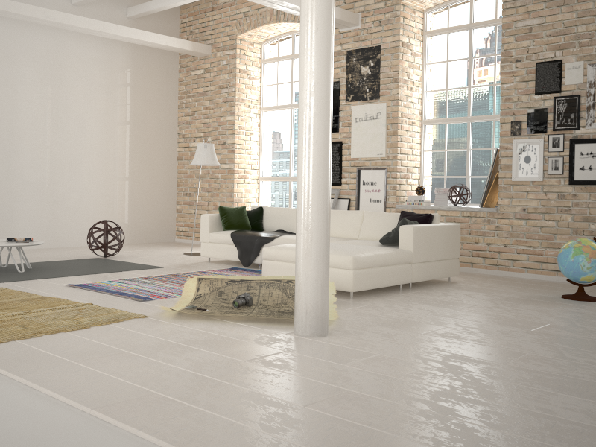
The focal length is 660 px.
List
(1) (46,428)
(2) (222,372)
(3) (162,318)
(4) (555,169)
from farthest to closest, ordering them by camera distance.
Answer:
1. (4) (555,169)
2. (3) (162,318)
3. (2) (222,372)
4. (1) (46,428)

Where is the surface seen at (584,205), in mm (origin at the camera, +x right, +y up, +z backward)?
(3273, 221, -8171)

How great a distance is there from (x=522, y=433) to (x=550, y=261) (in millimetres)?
5820

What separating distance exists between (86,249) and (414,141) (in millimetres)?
5373

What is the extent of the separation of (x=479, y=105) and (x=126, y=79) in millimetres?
5995

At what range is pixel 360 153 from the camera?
10.0m

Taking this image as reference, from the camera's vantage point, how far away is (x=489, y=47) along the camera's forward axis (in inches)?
374

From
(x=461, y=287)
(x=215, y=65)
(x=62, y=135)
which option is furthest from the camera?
(x=215, y=65)

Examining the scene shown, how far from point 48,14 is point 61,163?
2.48m

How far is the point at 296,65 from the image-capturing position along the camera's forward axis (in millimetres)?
11627

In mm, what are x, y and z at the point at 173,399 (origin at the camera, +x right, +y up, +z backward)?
(-598, -843, -3163)

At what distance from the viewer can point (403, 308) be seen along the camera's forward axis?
6047 millimetres

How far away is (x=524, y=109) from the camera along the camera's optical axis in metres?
8.55

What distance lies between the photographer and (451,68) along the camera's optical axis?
9.86 meters

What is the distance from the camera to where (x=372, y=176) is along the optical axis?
9910mm

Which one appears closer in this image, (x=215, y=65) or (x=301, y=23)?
(x=301, y=23)

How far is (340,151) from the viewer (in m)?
10.2

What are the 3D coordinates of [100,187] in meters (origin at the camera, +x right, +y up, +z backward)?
(-3.44, 0.63, -11.29)

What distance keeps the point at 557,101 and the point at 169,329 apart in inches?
228

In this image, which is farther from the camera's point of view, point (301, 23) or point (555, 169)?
point (555, 169)

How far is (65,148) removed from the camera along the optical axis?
1070 cm

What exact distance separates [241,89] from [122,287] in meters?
5.99

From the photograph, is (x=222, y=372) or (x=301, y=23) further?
(x=301, y=23)
